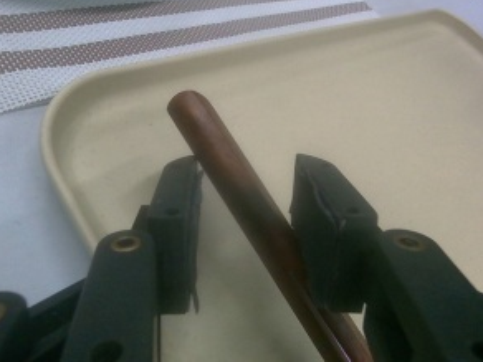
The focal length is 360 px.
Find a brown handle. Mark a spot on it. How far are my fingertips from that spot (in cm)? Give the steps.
Where the fingertips would meet: pixel (242, 187), depth: about 11.4 cm
Brown handle: pixel (234, 181), depth: about 8.9 cm
Ahead = object depth - fingertip depth = 8.9 - 11.4 = -2.5 cm
Right of the fingertips: about -0.4 cm
Down from the fingertips: about -0.3 cm
Total distance = sqrt(ahead^2 + right^2 + down^2) = sqrt((-2.5)^2 + (-0.4)^2 + (-0.3)^2) = 2.5 cm
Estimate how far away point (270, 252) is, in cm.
8.9
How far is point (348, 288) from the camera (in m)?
0.075
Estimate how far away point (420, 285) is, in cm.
5.8
